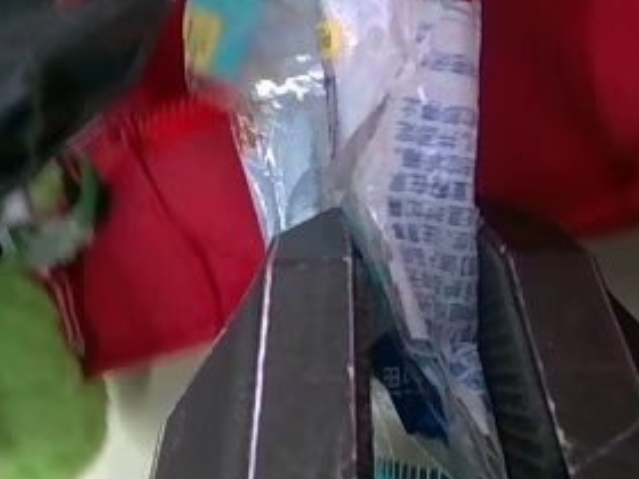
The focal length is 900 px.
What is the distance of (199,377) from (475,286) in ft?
0.084

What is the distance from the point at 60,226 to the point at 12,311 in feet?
0.065

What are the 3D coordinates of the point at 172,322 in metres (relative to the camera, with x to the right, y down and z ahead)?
(-0.030, 0.017, 0.181)

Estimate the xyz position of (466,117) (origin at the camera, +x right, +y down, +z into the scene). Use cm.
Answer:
(1.3, -1.1, 7.7)

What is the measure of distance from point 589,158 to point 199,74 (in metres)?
0.047

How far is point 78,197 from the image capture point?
7.42 inches

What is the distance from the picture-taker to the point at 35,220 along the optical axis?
18.3 centimetres

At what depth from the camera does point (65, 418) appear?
0.616 feet

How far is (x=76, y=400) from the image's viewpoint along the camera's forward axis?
0.626 feet

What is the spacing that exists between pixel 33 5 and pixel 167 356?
3.53 inches

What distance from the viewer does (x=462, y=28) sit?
0.077 metres

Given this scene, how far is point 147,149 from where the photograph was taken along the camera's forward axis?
0.180m

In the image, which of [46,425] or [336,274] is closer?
[336,274]

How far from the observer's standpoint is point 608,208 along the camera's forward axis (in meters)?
0.090

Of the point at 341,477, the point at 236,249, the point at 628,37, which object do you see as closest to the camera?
the point at 341,477

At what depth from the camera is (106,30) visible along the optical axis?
117 mm

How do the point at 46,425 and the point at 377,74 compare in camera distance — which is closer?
the point at 377,74
